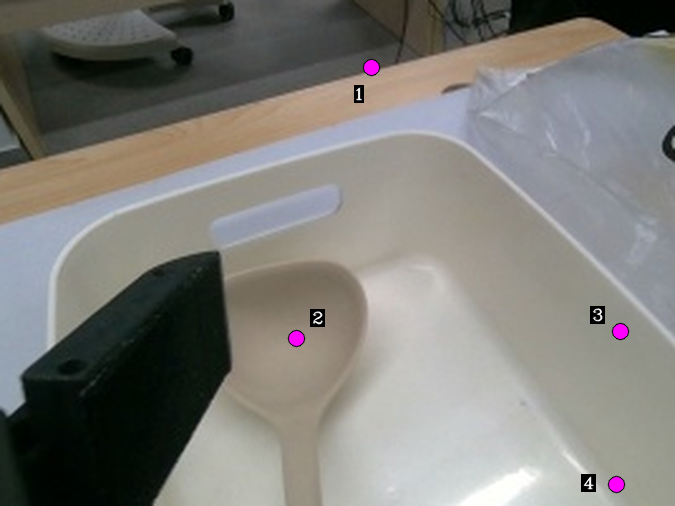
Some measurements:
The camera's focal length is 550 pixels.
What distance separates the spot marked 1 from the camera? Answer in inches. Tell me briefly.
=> Around 67.2 inches.
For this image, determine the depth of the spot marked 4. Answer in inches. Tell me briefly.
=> About 9.3 inches from the camera.
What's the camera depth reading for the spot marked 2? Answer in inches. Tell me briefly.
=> 11.6 inches.
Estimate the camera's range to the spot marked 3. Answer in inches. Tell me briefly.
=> Somewhere near 8.3 inches.
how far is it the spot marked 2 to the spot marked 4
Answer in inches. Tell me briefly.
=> Approximately 6.7 inches.
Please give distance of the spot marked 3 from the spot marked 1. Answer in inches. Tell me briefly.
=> Straight line: 63.8 inches.
